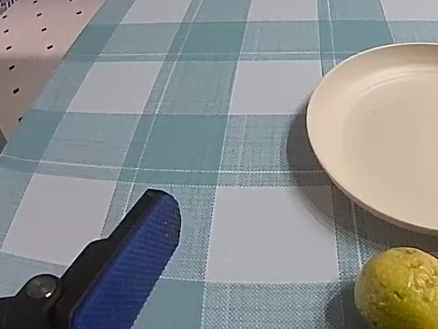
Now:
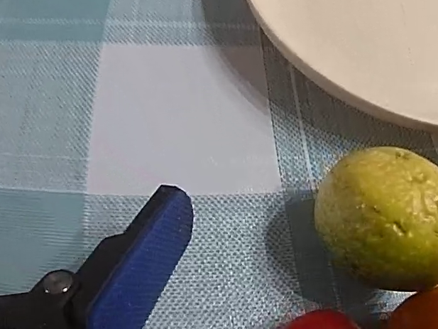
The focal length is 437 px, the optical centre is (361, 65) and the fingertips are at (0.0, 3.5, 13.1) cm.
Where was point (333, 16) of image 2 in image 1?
[383, 158]
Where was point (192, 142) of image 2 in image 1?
[279, 250]
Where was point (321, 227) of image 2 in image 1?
[356, 300]
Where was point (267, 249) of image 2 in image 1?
[326, 318]
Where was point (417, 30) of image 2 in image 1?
out of view
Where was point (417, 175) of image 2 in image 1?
[413, 263]
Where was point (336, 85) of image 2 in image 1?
[377, 211]
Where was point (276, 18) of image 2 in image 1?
[339, 164]
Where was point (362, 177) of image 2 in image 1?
[378, 265]
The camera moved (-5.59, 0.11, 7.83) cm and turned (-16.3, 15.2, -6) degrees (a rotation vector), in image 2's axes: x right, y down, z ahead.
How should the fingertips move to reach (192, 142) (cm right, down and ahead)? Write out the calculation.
Match in image 1: (279, 250)
Lens distortion: significant, but it mostly cancels in the depth
Without the rotation = (279, 250) rotated by (16.3, -15.2, 6) degrees = (147, 110)
Shift in x = 147 - 192 = -45 px
Pixels from centre = 147 - 361 = -214 px
Depth = (focal length * move right - pixels from centre * move ahead) / shift = (437 * (-5.59) - (-214) * 7.83) / (-45) = (-2442.83 - (-1675.62)) / (-45) = -767.21 / (-45) = 17.0 cm
Right of the camera ~ -6.9 cm
Down from the camera ~ 3.2 cm
Offset = (right, down, depth) - fingertips = (-6.9, 3.2, 17.0) - (0.0, 3.5, 13.1) = (-6.9, -0.3, 3.9) cm
Between the fingers? no
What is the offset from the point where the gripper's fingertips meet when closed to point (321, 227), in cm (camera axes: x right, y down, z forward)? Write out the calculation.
Match in image 1: (356, 300)
Lens distortion: significant, but it mostly cancels in the depth
Without the rotation = (356, 300) rotated by (16.3, -15.2, 6) degrees = (226, 156)
Shift in x = 226 - 321 = -95 px
Pixels from centre = 226 - 361 = -135 px
Depth = (focal length * move right - pixels from centre * move ahead) / shift = (437 * (-5.59) - (-135) * 7.83) / (-95) = (-2442.83 - (-1057.05)) / (-95) = -1385.78 / (-95) = 14.6 cm
Right of the camera ~ -1.4 cm
Down from the camera ~ 5.7 cm
Offset = (right, down, depth) - fingertips = (-1.4, 5.7, 14.6) - (0.0, 3.5, 13.1) = (-1.4, 2.2, 1.5) cm
Between the fingers? no
